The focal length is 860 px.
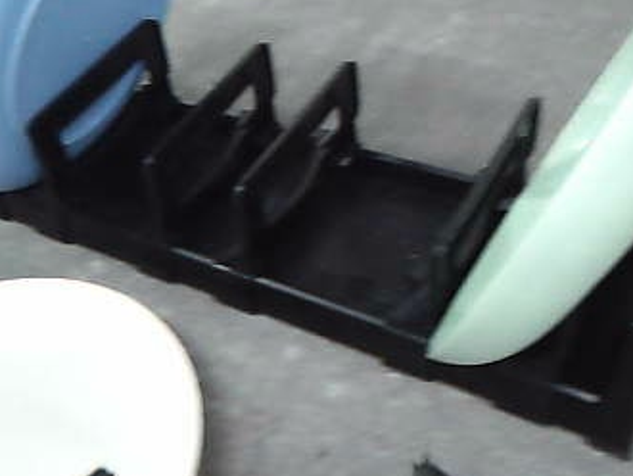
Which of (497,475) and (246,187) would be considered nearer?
(497,475)

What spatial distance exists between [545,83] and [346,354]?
22.3 centimetres

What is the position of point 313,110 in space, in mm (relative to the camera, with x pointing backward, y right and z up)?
(-405, -2, 59)

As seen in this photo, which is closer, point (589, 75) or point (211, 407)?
point (211, 407)

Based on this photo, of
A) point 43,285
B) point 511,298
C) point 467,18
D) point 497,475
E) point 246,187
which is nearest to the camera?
point 511,298

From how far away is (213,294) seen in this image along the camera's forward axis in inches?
16.79

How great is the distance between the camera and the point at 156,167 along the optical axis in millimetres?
392

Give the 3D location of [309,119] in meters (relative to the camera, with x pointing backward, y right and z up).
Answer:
(-0.406, -0.003, 0.055)

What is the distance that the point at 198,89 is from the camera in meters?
0.56

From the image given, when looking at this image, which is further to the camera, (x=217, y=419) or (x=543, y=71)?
(x=543, y=71)

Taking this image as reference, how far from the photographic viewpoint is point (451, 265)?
350 mm

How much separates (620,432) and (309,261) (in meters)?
0.16

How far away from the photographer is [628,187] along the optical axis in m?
0.24

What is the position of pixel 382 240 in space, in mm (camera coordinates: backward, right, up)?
(-434, 33, -2)

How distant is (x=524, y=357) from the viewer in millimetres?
353

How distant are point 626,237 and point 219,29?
41.5 centimetres

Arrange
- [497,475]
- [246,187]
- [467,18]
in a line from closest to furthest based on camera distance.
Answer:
[497,475] → [246,187] → [467,18]

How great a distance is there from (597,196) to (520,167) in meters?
0.18

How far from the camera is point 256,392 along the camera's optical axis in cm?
38.6

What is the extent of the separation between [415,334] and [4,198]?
25.0 centimetres

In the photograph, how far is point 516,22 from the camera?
0.57 metres

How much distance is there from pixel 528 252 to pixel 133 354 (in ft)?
0.68

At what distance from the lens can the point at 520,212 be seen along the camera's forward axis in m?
0.40
